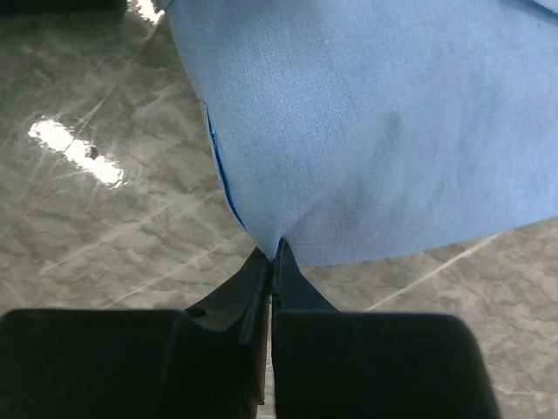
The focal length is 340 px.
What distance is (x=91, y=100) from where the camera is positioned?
0.453 feet

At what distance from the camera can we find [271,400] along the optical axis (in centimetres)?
7.3

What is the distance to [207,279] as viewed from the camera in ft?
0.552

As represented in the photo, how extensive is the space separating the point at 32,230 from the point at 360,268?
6.12 inches

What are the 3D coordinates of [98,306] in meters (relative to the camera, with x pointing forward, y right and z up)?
(0.162, -0.089, -0.047)

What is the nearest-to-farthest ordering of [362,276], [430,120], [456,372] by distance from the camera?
[456,372], [430,120], [362,276]

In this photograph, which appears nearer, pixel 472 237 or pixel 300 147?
pixel 300 147

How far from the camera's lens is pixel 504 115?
0.539ft

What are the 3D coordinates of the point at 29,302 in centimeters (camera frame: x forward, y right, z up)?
(15.6, -11.8, -4.3)

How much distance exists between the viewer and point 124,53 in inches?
5.34

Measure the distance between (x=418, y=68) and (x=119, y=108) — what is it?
5.05 inches

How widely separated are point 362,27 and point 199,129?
0.080 m

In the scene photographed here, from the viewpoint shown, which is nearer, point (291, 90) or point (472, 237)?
point (291, 90)

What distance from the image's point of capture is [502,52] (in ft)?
0.505

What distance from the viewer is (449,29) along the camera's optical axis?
0.479 ft

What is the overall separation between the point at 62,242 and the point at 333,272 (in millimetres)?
129

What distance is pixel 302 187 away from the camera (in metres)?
0.149
